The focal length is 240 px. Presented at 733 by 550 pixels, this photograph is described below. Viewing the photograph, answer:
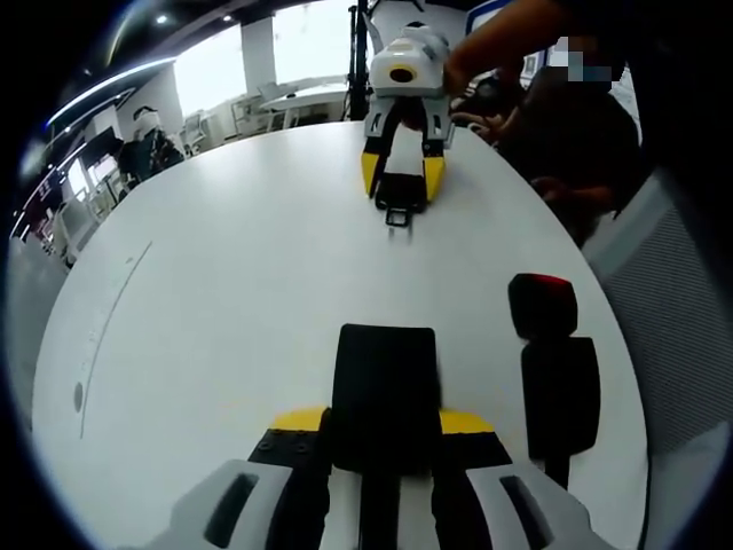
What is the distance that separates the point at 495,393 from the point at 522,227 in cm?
18.8

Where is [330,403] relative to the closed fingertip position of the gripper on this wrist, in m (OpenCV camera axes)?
(-0.031, 0.006, 0.012)

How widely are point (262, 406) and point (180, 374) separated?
80 mm

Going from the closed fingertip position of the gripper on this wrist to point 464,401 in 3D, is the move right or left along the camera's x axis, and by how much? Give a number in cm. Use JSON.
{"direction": "right", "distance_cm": 4.8}

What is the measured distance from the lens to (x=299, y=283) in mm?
181

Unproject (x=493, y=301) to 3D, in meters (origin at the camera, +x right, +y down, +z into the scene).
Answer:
(0.087, 0.008, 0.170)

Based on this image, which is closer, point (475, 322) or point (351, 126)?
point (475, 322)

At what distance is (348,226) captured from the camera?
0.727ft

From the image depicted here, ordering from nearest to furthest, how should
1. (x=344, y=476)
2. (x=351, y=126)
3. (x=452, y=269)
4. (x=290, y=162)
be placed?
(x=344, y=476), (x=452, y=269), (x=290, y=162), (x=351, y=126)

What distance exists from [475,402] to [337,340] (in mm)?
96

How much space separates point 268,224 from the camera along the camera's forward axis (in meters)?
0.23

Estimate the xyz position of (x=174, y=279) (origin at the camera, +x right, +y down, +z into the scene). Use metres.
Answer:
(-0.213, -0.013, 0.188)

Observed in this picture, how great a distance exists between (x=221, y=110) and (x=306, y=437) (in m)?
4.81

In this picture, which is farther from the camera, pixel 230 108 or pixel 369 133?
pixel 230 108

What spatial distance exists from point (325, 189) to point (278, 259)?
0.390 feet

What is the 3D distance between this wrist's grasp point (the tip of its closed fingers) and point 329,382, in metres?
0.04

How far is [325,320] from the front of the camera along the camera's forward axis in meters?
0.16

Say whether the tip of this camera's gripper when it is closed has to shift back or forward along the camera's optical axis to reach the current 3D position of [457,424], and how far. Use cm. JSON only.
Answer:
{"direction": "back", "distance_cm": 3.2}

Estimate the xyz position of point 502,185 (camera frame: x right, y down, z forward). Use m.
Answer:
(0.175, -0.151, 0.287)

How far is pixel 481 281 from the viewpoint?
0.18 m

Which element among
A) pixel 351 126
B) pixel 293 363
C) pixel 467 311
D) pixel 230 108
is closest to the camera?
pixel 293 363

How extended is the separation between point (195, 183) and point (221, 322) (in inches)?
14.59

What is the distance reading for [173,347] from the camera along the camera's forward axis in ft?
0.47

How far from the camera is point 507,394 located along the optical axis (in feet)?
0.42

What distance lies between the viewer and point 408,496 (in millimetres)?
95

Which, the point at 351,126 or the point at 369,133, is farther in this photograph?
the point at 351,126

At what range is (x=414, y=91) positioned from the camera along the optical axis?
0.631ft
